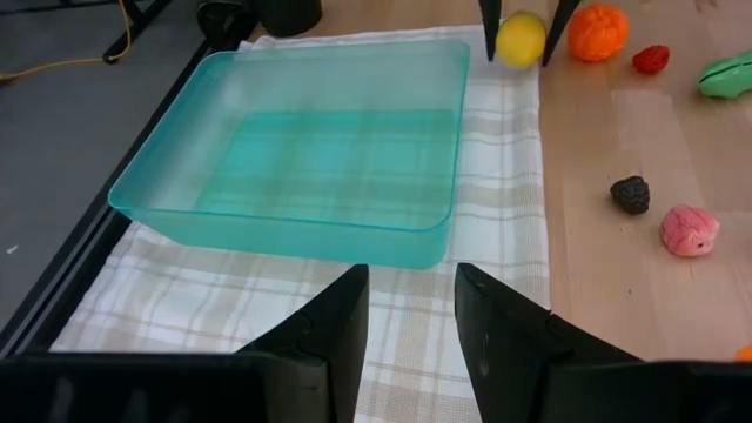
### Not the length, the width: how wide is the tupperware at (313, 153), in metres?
0.258 m.

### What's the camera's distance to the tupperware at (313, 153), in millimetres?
360 mm.

